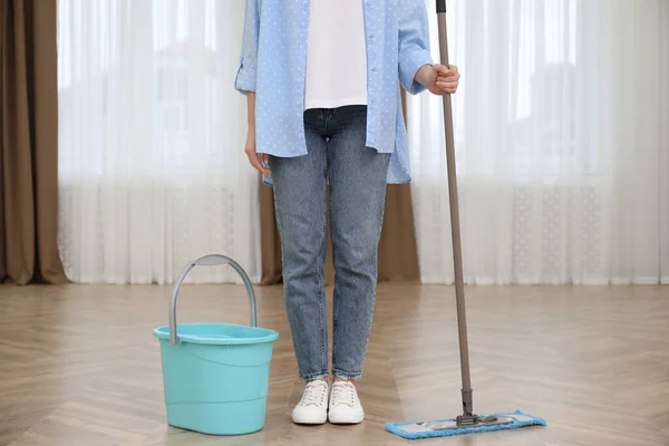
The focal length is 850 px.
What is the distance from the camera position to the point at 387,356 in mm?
2756

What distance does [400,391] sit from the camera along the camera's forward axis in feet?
7.27

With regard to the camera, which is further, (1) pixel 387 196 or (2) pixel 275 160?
(1) pixel 387 196

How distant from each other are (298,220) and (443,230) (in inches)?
140

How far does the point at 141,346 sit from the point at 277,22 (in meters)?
1.47

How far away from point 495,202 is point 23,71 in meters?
3.11

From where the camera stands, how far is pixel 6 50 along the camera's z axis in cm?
539

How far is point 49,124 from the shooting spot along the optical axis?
544 centimetres

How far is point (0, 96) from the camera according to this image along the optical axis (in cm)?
544

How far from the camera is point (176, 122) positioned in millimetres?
5445

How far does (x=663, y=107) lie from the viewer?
543 cm

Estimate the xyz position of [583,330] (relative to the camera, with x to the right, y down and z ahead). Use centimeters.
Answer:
(98, 42, 334)

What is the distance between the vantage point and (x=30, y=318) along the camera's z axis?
3697 millimetres

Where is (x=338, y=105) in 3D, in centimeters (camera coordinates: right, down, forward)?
(1, -26, 189)

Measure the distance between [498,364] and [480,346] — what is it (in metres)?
0.33

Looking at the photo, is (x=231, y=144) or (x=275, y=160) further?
(x=231, y=144)

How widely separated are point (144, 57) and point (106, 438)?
4.06 meters

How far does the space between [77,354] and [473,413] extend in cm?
145

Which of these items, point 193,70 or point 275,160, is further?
point 193,70

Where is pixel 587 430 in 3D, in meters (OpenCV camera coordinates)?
(0.55, 0.45, 1.83)

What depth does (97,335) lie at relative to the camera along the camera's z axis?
323 cm
